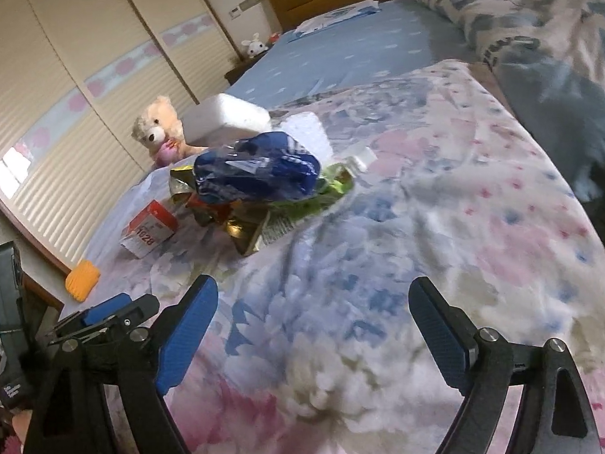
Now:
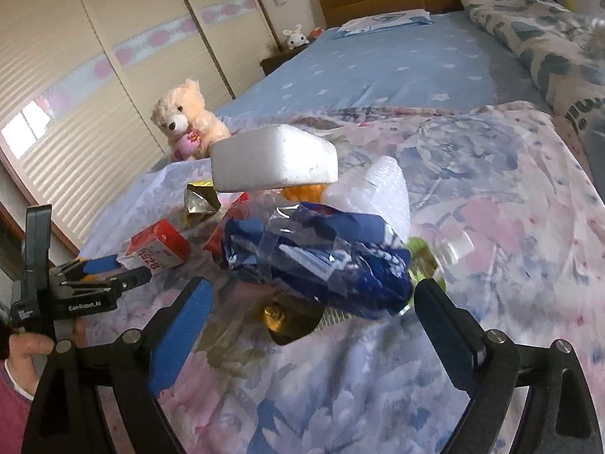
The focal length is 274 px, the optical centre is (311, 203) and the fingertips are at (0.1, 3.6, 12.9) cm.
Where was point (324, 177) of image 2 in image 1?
[257, 127]
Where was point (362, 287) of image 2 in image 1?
[275, 171]
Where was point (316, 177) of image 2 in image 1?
[250, 126]
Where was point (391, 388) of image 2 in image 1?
[326, 265]
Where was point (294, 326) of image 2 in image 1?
[249, 231]
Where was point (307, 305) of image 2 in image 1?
[254, 209]
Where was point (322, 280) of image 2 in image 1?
[251, 173]
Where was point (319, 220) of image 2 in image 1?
[249, 144]
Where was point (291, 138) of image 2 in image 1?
[227, 101]
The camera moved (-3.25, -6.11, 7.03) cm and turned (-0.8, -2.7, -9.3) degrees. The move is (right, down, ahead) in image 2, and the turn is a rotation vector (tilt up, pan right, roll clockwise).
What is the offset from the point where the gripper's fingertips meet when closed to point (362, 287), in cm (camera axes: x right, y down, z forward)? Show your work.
Same point in image 1: (275, 171)
Lens distortion: small
Corrected for the turn = (275, 171) rotated by (0.8, 2.7, 9.3) degrees = (294, 163)
Shift in y = 163 - 287 = -124 px
Pixels from centre = 163 - 203 = -40 px
Depth = (focal length × move down - pixels from centre × move ahead) / shift = (274 × (-6.11) - (-40) × 7.03) / (-124) = (-1674.14 - (-281.2)) / (-124) = -1392.94 / (-124) = 11.2 cm
Right of the camera ≈ 2.2 cm
Down from the camera ≈ 3.6 cm
Offset = (right, down, depth) - fingertips = (2.2, 3.6, 11.2) - (0.1, 3.6, 12.9) = (2.1, 0.0, -1.7) cm
Between the fingers? maybe
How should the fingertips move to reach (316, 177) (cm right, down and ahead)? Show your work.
Same point in image 1: (250, 126)
Lens distortion: too large to triangulate
Depth by eye ≈ 14.8 cm
Right of the camera = (x - centre x) × depth / focal length = (316 - 311) × 14.8 / 274 = 0.3 cm
Down from the camera = (y - centre y) × depth / focal length = (177 - 203) × 14.8 / 274 = -1.4 cm
Offset = (right, down, depth) - fingertips = (0.3, -1.4, 14.8) - (0.1, 3.6, 12.9) = (0.2, -5.0, 1.9) cm
Between the fingers? no
